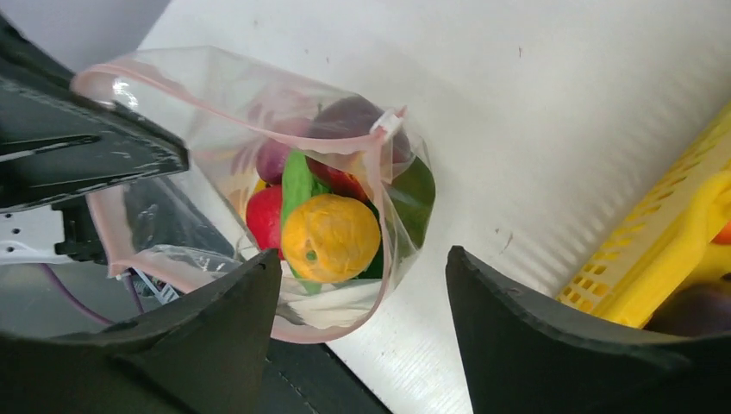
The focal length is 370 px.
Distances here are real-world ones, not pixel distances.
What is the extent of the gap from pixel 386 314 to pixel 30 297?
0.588 metres

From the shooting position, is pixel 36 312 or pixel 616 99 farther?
pixel 36 312

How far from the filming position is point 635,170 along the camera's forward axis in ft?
1.213

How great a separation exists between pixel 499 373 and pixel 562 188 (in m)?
0.357

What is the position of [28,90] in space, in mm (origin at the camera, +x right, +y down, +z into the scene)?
(-125, -43, 141)

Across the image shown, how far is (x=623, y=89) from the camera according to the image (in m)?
0.383

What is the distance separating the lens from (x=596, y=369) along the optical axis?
0.051 meters

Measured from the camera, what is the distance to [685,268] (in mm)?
152

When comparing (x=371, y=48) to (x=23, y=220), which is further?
(x=371, y=48)

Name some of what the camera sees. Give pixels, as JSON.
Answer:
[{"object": "white slider", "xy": [387, 122]}, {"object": "orange fruit", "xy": [330, 236]}]

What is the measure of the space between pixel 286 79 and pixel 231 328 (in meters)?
0.460

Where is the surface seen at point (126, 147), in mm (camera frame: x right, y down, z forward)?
(-103, -26, 163)

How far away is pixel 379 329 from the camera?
431 millimetres

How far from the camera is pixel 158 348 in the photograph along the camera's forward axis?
60 millimetres

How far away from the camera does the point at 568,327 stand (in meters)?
0.070

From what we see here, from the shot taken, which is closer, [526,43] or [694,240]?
[694,240]

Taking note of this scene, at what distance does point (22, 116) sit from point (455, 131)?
1.239 ft

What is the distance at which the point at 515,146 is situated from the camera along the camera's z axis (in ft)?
1.344
